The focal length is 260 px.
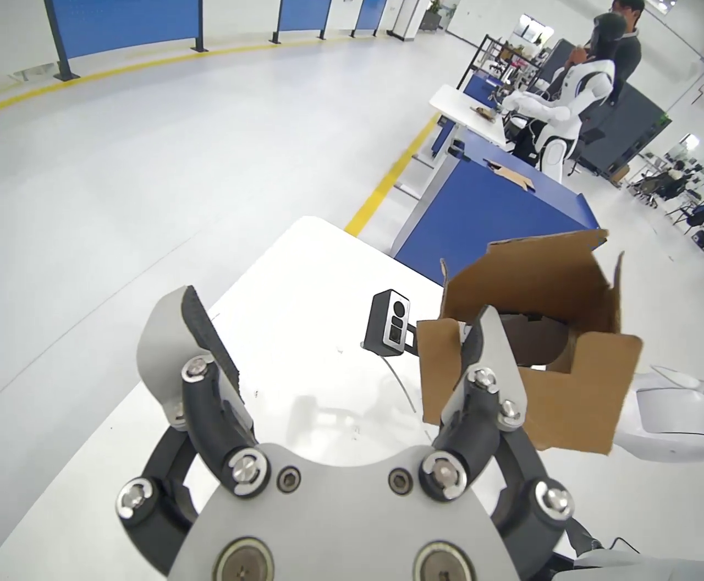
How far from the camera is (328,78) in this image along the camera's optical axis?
325.8 cm

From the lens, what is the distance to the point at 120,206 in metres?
1.341

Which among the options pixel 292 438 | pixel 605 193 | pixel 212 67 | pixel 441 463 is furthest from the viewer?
pixel 605 193

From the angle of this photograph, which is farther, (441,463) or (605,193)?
(605,193)

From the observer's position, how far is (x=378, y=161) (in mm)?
2428

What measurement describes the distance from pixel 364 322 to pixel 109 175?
5.966 ft

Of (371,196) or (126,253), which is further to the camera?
(371,196)

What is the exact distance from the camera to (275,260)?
55.1 centimetres

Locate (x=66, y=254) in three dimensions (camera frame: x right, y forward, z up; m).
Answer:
(-1.261, 1.117, 0.197)

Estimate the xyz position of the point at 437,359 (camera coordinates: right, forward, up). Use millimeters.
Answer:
(56, 154, -37)

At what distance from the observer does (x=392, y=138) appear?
9.227ft

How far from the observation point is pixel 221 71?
255.4 centimetres

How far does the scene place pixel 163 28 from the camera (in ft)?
7.437

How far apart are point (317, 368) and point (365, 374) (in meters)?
0.089

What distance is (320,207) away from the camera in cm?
182.2

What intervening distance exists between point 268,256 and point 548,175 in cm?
234.7

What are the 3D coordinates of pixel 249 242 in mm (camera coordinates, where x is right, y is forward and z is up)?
(-520, 1467, 306)

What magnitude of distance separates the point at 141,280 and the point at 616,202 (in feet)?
21.084

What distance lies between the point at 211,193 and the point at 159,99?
48.65 inches

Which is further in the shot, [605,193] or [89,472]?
[605,193]

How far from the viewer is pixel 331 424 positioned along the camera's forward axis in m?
0.409

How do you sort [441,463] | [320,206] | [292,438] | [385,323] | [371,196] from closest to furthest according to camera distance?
[441,463], [385,323], [292,438], [320,206], [371,196]

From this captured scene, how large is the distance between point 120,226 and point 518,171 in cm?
185.5
